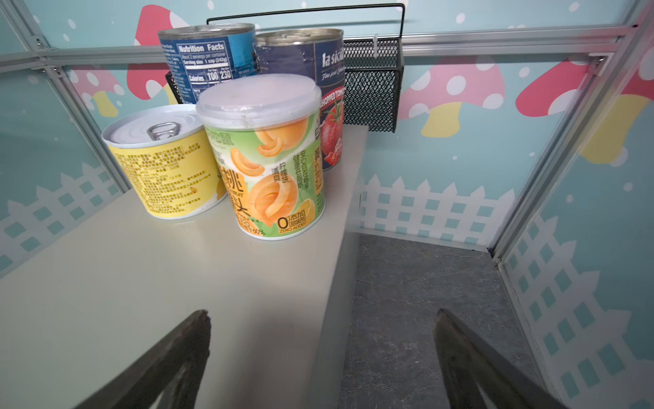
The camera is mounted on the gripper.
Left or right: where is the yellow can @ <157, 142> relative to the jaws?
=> The answer is left.
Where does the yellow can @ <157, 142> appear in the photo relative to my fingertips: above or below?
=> In the photo, the yellow can @ <157, 142> is above the fingertips.
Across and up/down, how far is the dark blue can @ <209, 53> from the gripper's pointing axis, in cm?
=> The sideways and vertical offset from the gripper's axis to the dark blue can @ <209, 53> is 8.9 cm left and 10.1 cm up.
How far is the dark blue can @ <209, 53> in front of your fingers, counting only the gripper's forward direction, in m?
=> Around 0.157 m forward.
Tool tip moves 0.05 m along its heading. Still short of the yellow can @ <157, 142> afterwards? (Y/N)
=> Y
